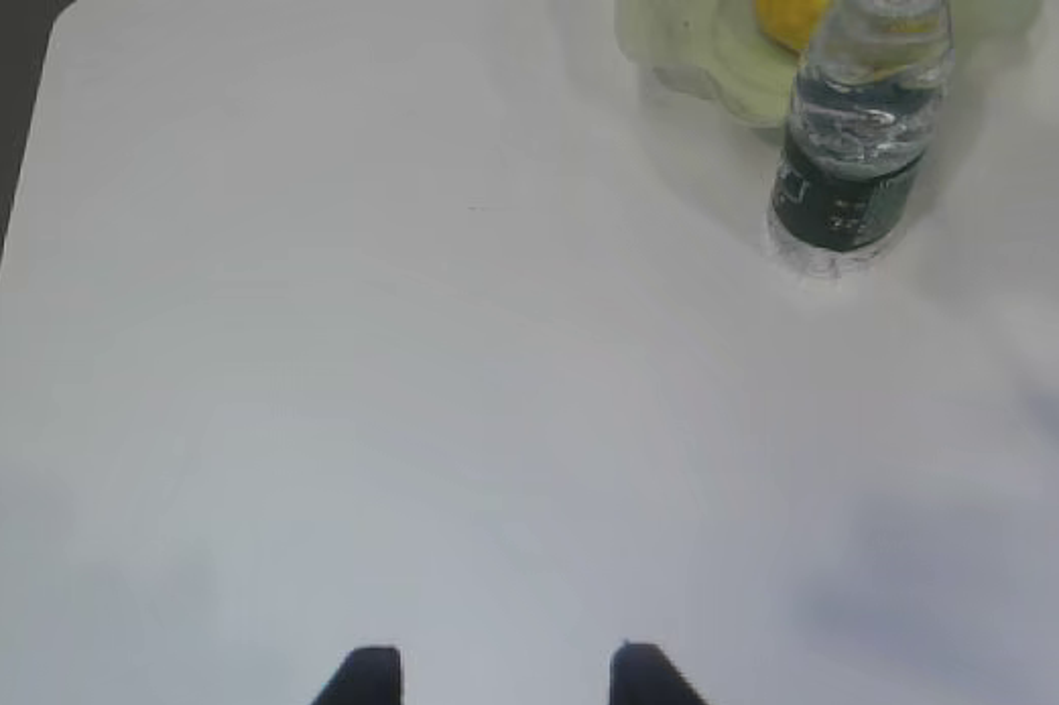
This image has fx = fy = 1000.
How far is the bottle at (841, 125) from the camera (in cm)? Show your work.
True size ≈ 5.6 cm
Opposite edges: (792, 111), (925, 149)
Size in pixels = √((925 − 792)² + (149 − 111)²) = 138 px
Distance from the camera = focal length × true size ÷ size in pixels = 1000 × 5.6 ÷ 138 = 40.6 cm
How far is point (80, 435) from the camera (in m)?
0.516
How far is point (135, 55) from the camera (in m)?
0.621
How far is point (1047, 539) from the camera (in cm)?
42.8
